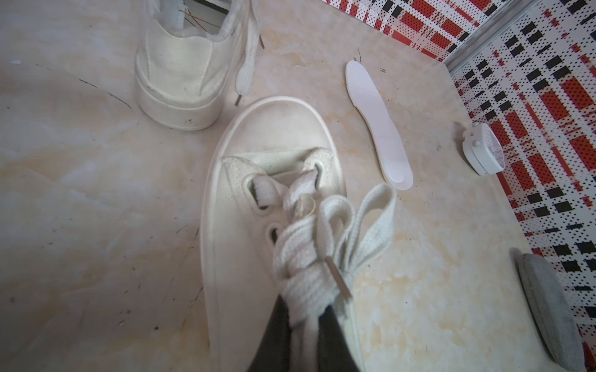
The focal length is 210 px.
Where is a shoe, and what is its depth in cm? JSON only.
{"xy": [187, 59], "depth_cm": 16.3}
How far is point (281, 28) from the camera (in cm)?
35.4
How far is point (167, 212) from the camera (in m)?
0.186
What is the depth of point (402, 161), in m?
0.340
